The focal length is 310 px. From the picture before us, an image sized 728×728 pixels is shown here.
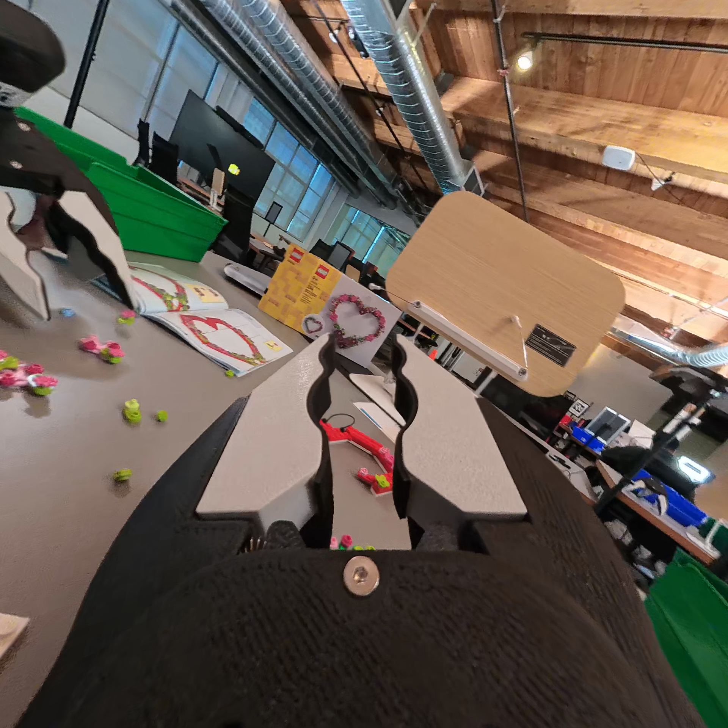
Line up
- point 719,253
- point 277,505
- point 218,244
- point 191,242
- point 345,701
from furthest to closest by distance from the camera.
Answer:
1. point 719,253
2. point 218,244
3. point 191,242
4. point 277,505
5. point 345,701

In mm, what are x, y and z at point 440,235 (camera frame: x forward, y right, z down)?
(522, 131, -220)

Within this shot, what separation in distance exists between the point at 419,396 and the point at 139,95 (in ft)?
23.442

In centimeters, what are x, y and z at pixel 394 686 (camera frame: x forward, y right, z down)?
(3.9, 0.4, 4.2)

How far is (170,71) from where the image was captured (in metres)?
4.852

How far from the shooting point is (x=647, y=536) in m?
1.273

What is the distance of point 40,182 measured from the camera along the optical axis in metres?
0.235

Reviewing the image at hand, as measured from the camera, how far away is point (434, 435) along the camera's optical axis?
82 millimetres

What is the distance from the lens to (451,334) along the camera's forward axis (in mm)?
488

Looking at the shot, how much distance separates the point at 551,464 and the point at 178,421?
238mm

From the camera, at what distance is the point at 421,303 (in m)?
0.486

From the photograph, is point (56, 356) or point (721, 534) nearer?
point (56, 356)

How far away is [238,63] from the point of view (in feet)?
16.282

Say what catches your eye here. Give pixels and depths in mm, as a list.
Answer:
- wooden stand (504, 291): 500 mm

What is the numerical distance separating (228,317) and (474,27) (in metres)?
4.201

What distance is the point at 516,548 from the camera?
2.26 inches

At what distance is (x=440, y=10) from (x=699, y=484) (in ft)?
17.030

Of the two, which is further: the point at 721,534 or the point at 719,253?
the point at 719,253
